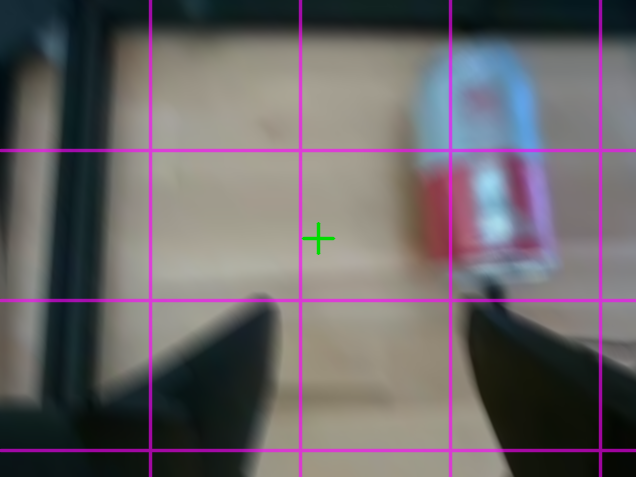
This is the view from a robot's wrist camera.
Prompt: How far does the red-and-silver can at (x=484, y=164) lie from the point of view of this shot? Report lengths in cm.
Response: 22.5 centimetres

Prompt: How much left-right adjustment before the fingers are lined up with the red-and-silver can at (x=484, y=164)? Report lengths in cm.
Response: 7.1 centimetres to the right

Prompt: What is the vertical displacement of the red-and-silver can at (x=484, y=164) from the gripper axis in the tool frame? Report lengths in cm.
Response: 1.7 centimetres up

